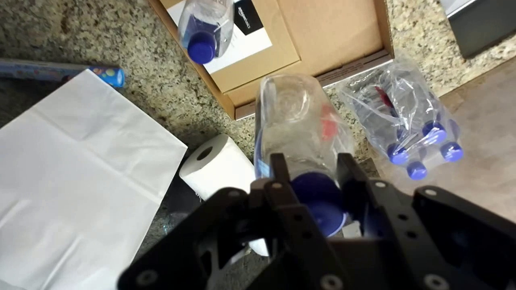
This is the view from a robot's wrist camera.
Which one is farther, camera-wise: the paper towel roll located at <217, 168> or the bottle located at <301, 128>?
Looks like the paper towel roll.
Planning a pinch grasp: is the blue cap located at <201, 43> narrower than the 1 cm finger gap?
Nope
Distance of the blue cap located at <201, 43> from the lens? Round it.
Looks like 32 cm.
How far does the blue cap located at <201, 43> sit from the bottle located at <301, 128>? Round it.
That's roughly 18 cm.
